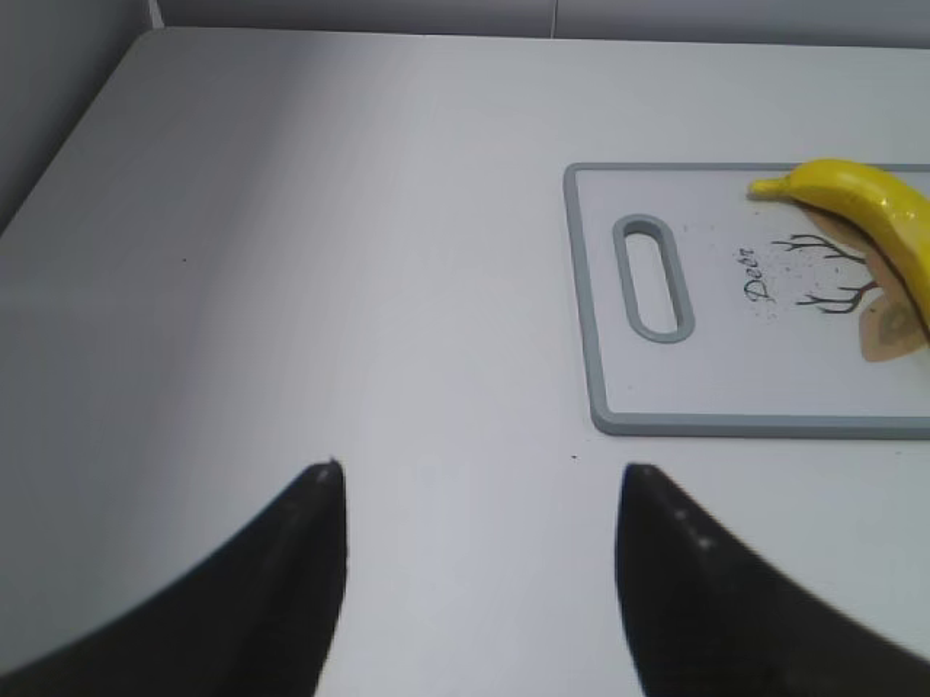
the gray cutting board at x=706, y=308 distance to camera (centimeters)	44
